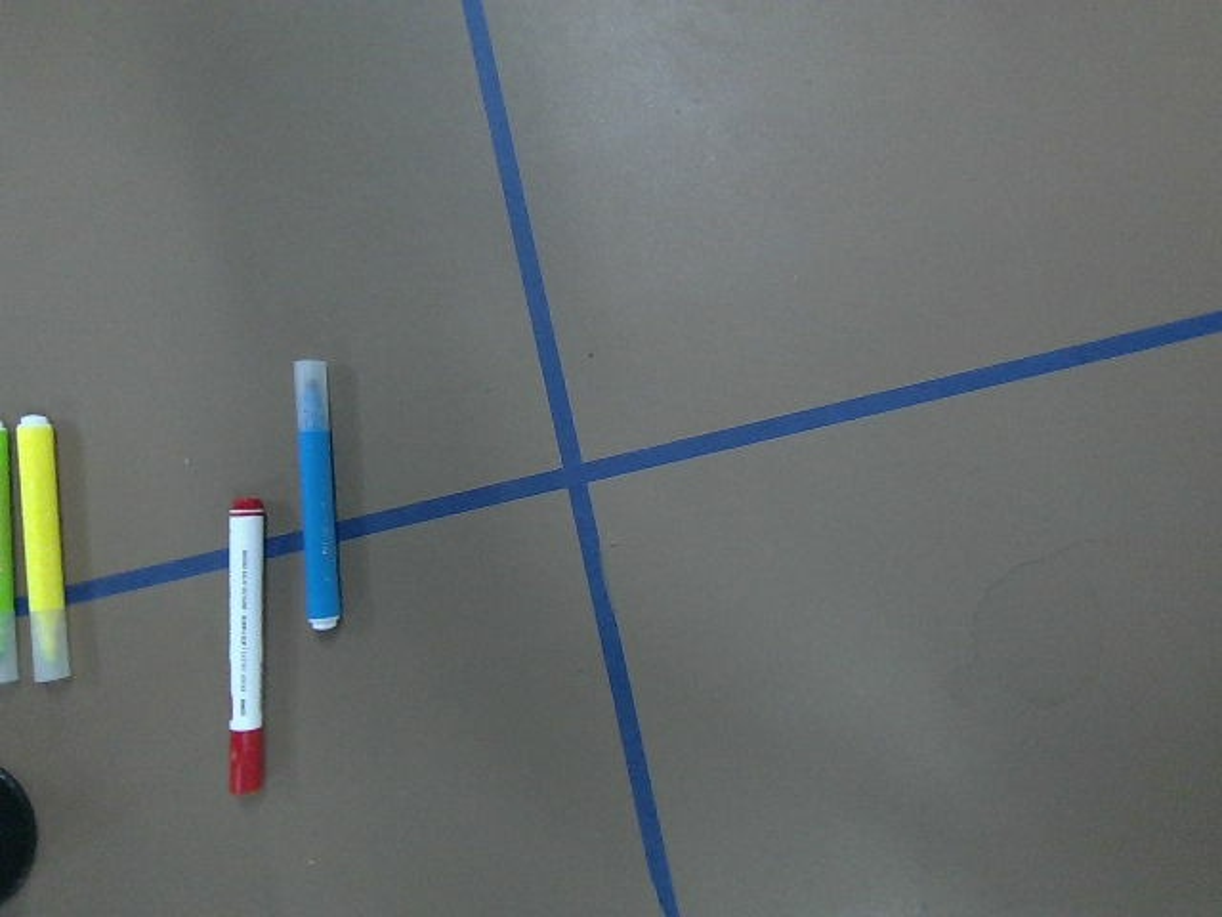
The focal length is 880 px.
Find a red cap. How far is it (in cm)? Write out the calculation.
Position in the image: (243, 744)
Opposite edges: (246, 732), (246, 793)
Size in the image = 793 − 732 = 61 px
Physical size ≈ 2.9 cm
Distance from the camera = focal length × physical size ÷ size in the image = 880 × 2.9 ÷ 61 = 41.8 cm
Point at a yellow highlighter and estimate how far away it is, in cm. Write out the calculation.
Position in the image: (35, 438)
Opposite edges: (33, 415), (51, 680)
Size in the image = √((51 − 33)² + (680 − 415)²) = 266 px
Physical size ≈ 13.3 cm
Distance from the camera = focal length × physical size ÷ size in the image = 880 × 13.3 ÷ 266 = 44.0 cm
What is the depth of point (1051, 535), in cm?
42.6
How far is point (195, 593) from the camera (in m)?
0.442
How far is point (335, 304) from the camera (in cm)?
44.4
